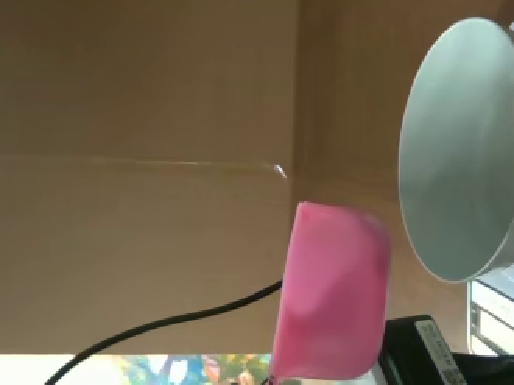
**If this photo were rotated 90 degrees clockwise, would the bowl at pixel (505, 137) end up nearer the bottom or top?**
bottom

**Suppose the image is cut in two down the middle and only the right piece is saved. Is the bowl at pixel (505, 137) in the saved piece?**
yes

